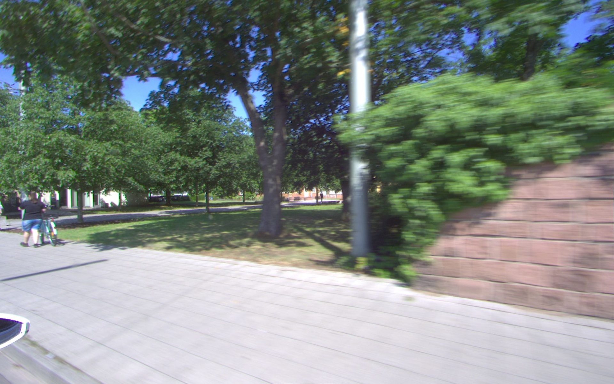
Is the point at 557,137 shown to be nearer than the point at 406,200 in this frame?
Yes

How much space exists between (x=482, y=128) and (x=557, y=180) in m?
0.89

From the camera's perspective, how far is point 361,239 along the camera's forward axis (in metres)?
6.91

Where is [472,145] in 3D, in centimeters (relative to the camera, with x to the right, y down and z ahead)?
(186, -57, 354)

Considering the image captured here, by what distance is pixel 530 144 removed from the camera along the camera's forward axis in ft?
10.9

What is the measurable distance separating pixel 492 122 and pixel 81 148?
17.0 meters

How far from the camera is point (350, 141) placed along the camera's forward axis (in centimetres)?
398

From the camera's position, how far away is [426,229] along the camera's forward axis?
3898mm

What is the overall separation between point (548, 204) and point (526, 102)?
1.04 metres

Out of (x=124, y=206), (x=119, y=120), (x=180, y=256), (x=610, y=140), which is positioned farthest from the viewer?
(x=124, y=206)

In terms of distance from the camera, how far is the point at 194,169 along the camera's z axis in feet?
75.4

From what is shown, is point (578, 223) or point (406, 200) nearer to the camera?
point (578, 223)

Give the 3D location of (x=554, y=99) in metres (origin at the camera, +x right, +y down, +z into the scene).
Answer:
(3.69, -1.40, 4.68)

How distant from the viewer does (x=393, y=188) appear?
12.8 ft

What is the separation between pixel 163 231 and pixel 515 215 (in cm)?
1133

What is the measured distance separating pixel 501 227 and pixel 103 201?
40.5 m

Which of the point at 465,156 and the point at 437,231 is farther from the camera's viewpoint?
the point at 437,231

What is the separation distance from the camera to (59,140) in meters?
13.5

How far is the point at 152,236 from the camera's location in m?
10.3

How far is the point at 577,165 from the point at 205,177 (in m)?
25.0

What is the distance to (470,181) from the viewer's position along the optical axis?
11.9ft

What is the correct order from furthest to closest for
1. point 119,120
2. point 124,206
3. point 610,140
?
1. point 124,206
2. point 119,120
3. point 610,140

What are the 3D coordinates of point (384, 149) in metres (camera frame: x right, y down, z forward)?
(0.95, -0.56, 3.83)
